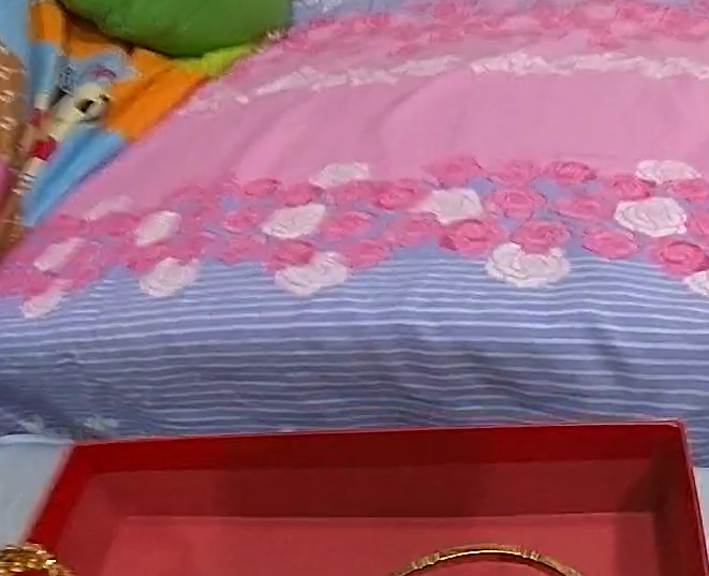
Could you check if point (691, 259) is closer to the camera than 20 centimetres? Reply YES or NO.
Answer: NO
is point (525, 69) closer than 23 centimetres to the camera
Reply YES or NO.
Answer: NO
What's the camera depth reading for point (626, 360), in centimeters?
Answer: 25.3 centimetres
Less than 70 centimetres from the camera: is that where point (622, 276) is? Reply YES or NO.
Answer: YES
